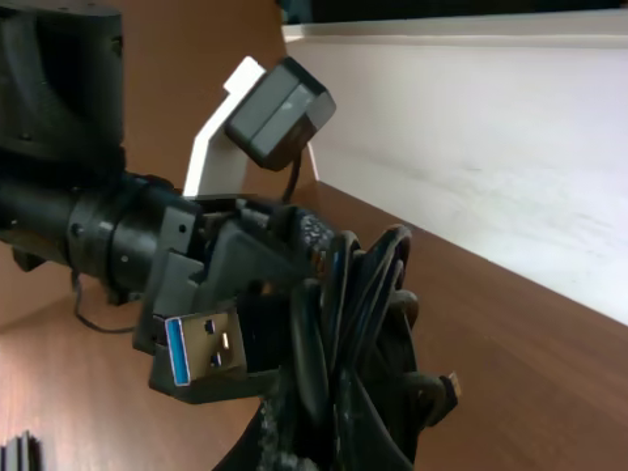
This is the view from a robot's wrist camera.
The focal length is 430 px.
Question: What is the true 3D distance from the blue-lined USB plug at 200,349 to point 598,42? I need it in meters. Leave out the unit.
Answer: 0.541

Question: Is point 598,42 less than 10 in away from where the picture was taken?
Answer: nope

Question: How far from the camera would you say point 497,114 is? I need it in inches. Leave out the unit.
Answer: 24.1

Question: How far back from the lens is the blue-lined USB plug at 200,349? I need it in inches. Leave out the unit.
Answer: 5.6

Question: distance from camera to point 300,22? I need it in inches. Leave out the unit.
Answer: 40.0

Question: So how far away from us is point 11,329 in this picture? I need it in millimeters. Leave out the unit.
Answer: 867

